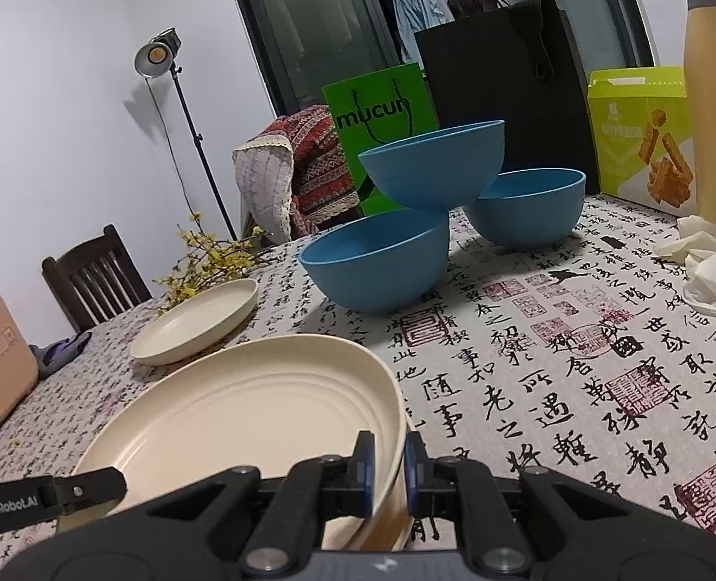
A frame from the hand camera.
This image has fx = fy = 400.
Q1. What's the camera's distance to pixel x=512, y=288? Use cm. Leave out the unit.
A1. 35.7

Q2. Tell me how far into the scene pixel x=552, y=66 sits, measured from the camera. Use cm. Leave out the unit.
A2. 50.3

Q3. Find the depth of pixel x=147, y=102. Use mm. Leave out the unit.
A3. 1726

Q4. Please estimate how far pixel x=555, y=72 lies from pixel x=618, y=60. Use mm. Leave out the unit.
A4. 2282

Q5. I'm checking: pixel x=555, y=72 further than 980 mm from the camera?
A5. No.

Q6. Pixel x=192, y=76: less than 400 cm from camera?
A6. Yes.

